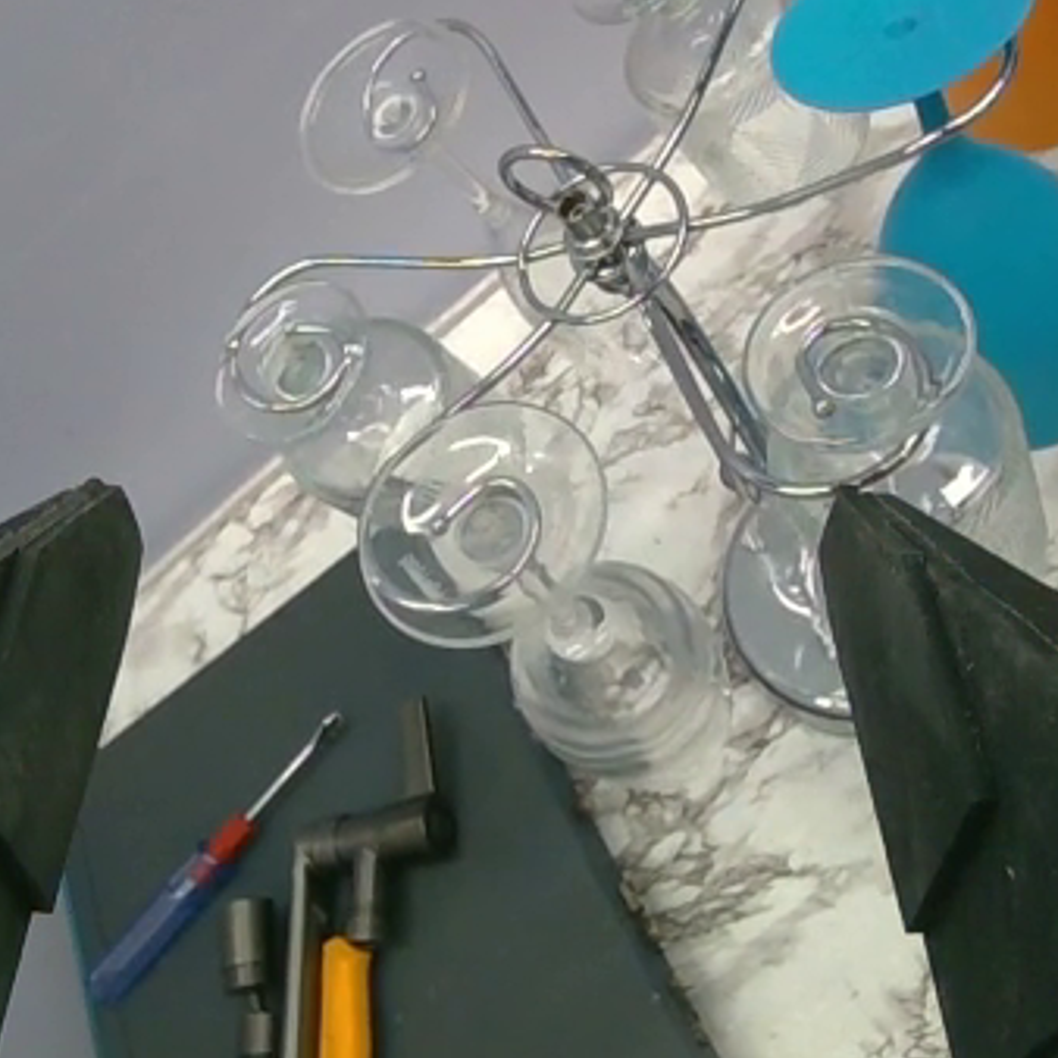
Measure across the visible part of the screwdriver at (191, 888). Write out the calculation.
Real span ≈ 19.3 cm
Edge pixels: (92, 997), (344, 722)
Span in the image = √((344 - 92)² + (997 - 722)²) = 373 px
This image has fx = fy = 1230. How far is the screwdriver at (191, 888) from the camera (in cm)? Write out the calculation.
Distance = focal length · real span / span in the image = 1230 · 19.3 / 373 = 63.6 cm
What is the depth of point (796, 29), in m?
0.37
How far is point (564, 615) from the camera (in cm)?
39.0
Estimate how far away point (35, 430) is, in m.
0.76
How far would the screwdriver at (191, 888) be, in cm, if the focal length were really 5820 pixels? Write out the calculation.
Distance = focal length · real span / span in the image = 5820 · 19.3 / 373 = 301.1 cm
